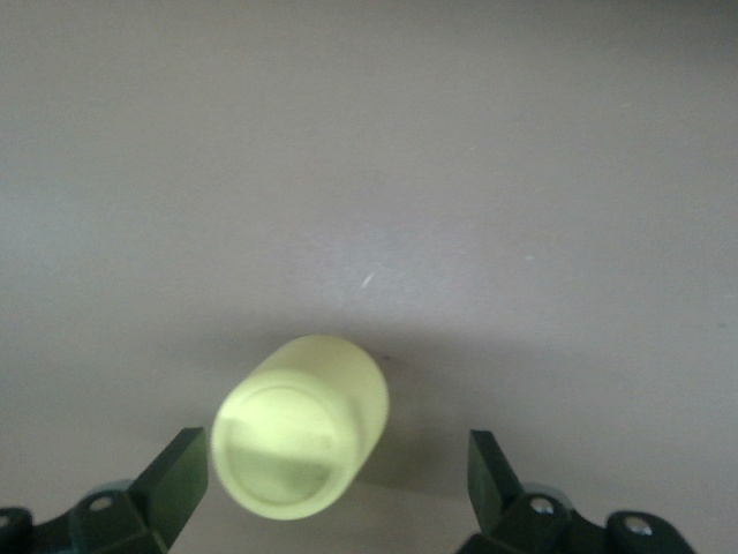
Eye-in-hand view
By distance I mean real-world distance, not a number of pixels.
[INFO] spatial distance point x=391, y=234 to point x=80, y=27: 9.2 inches
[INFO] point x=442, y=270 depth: 10.0 inches
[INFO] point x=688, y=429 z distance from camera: 9.4 inches
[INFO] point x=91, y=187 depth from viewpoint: 10.5 inches
